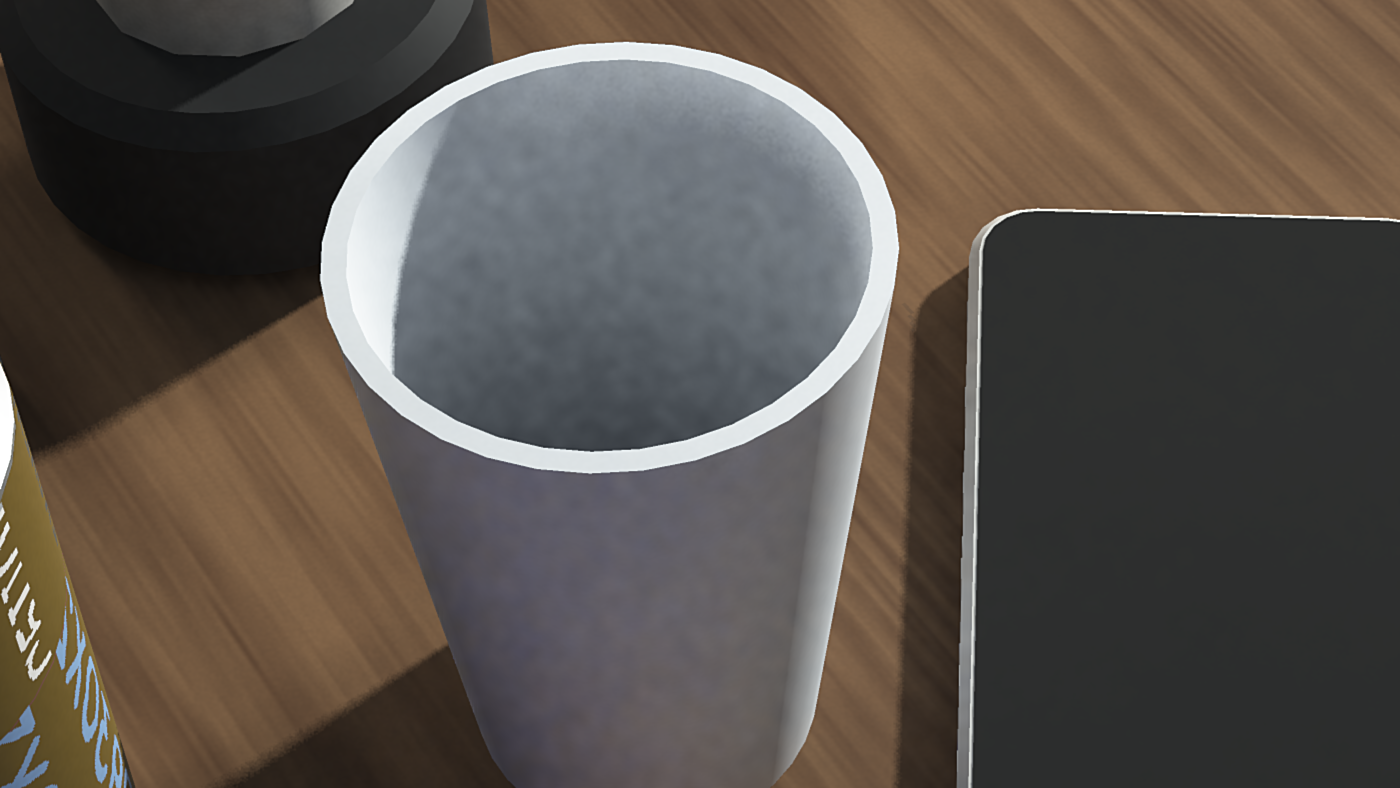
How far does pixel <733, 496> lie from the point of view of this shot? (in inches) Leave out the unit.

14.4

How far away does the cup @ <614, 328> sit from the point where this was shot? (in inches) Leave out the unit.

16.8

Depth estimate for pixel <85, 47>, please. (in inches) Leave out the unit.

18.9

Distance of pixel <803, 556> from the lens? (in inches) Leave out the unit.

15.3

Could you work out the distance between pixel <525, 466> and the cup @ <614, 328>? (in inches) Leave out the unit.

2.9

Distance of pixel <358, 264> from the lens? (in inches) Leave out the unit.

15.0

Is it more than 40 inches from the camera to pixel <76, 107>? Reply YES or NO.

NO

